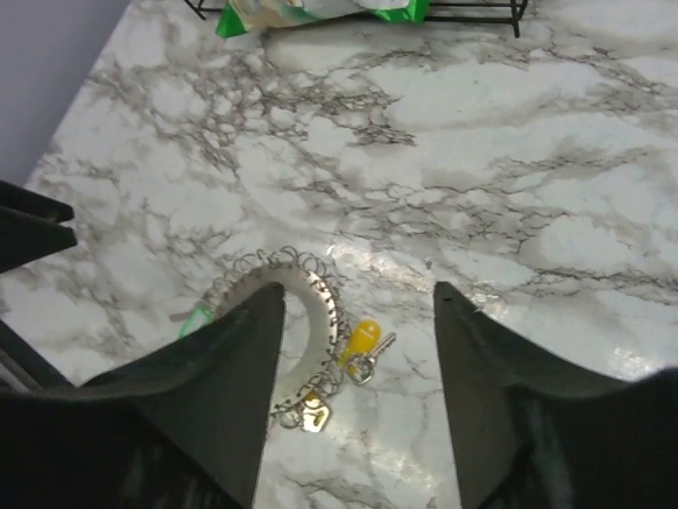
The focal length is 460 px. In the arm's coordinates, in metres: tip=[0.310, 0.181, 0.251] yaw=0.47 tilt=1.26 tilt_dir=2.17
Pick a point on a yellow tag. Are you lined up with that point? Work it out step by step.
Yellow tag: at (366, 336)
Where the gripper would land if it went straight down: (483, 357)
Offset right in the picture ≈ -0.098 m
Offset up in the picture ≈ 0.023 m
Picture right, in the arm's axes = (cos(yaw), sin(yaw)) = (cos(0.47), sin(0.47)) = (0.892, 0.453)
Picture up, in the arm's axes = (-sin(yaw), cos(yaw)) = (-0.453, 0.892)
Move = offset right * picture right + offset up * picture up = -0.098 * (0.892, 0.453) + 0.023 * (-0.453, 0.892) = (-0.098, -0.024) m
Target = tip + move = (0.310, 0.181) + (-0.098, -0.024) = (0.212, 0.157) m
Length of the move = sqrt((-0.098)^2 + (-0.024)^2) = 0.101 m
Lined up (within 0.02 m)? 0.101 >= 0.02, so no
